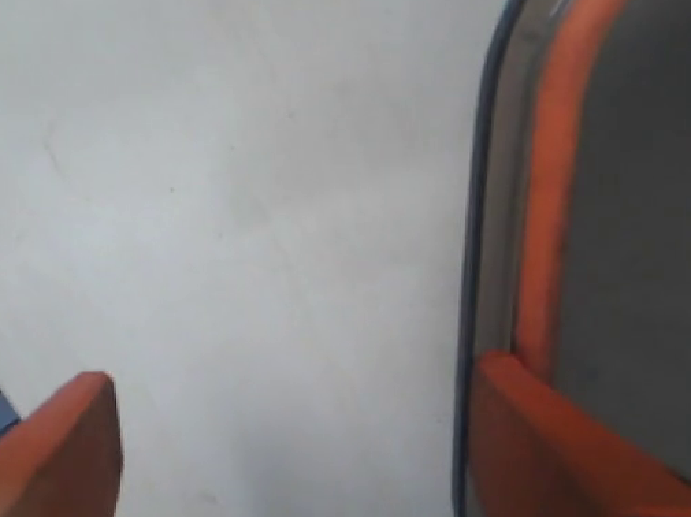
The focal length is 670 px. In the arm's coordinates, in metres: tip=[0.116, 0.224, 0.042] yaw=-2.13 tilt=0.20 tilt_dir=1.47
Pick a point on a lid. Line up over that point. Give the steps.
Lid: pixel (641, 178)
Spot straight below the gripper: (332, 271)
Error right in the image ≈ 0.062 m
Error up in the image ≈ 0.035 m
Image right, in the arm's axes = (cos(yaw), sin(yaw)) = (cos(-2.13), sin(-2.13)) = (-0.531, -0.848)
Image up, in the arm's axes = (-sin(yaw), cos(yaw)) = (0.848, -0.531)
Move = error right × image right + error up × image up = 0.062 × (-0.531, -0.848) + 0.035 × (0.848, -0.531) = (-0.003, -0.071) m
Goal = tip + move = (0.116, 0.224) + (-0.003, -0.071) = (0.113, 0.153) m
Distance to move = √((-0.003)² + (-0.071)²) = 0.071 m
Lined up to begin with (within 0.02 m)? 0.071 ≥ 0.02, so no
